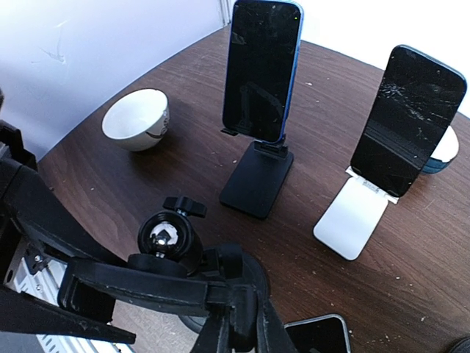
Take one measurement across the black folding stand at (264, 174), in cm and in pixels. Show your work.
Physical size: about 7.0 cm
Edge pixels: (239, 162), (282, 184)
Size in the image = sqrt((282 - 239)^2 + (184 - 162)^2) = 48 px
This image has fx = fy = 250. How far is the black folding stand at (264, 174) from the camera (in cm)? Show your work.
Distance from the camera = focal length * physical size / size in the image = 250 * 7.0 / 48 = 36.5 cm
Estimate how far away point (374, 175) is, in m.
0.237
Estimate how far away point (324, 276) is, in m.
0.267
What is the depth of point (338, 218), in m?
0.298
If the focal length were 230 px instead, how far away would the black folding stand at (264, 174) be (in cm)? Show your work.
Distance from the camera = focal length * physical size / size in the image = 230 * 7.0 / 48 = 33.5 cm
